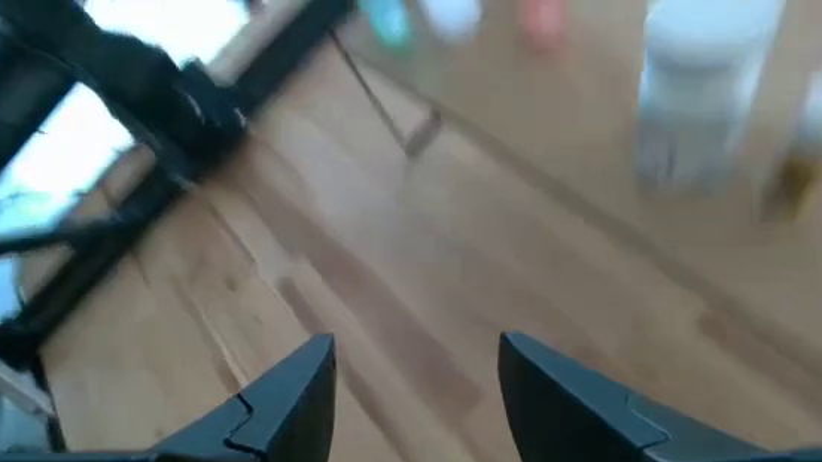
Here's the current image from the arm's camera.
Input: How should the TCP move, along its own three axes, to reach the bottle near <708, 36>?
[A] 10 cm to the left; 7 cm up; 8 cm forward
[B] 10 cm to the left; 7 cm down; 8 cm forward
[C] 10 cm to the right; 7 cm up; 8 cm forward
[D] 10 cm to the right; 7 cm down; 8 cm forward
Output: [C]
